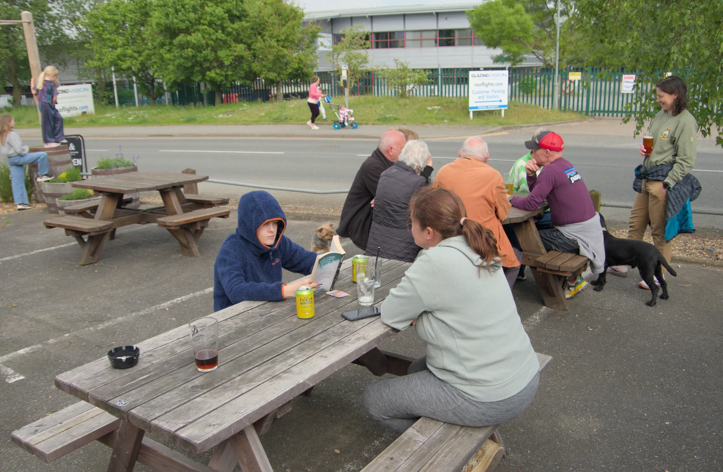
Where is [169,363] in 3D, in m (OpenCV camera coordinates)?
(-0.88, 0.58, 2.67)

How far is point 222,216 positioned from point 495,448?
202 inches

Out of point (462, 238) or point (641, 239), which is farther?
point (641, 239)

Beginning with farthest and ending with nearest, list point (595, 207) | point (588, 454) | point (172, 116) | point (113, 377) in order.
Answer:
point (172, 116) > point (595, 207) > point (588, 454) > point (113, 377)

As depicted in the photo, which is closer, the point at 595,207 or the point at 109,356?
the point at 109,356

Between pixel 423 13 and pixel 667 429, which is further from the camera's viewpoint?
pixel 423 13

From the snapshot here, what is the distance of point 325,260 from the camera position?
3.30 metres

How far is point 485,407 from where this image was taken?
269cm

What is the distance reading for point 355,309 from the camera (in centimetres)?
327

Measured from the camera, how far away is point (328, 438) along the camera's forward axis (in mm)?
3539

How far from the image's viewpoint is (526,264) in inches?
213

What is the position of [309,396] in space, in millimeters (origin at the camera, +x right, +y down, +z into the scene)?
(-359, 1105, 4023)

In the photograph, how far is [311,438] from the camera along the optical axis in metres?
3.54

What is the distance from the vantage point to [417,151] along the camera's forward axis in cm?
511

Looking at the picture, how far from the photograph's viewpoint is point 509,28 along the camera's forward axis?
33406 millimetres

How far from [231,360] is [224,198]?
18.3ft

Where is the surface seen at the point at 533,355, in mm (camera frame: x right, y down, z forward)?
(850, 587, 2887)

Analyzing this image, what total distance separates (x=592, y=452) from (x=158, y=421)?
95.7 inches

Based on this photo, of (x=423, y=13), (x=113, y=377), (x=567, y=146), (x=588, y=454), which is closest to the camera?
(x=113, y=377)

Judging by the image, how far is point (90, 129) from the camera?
26922mm

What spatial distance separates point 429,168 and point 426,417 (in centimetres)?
346

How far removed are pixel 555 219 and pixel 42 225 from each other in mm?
7374

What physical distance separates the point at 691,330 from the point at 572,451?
226 cm
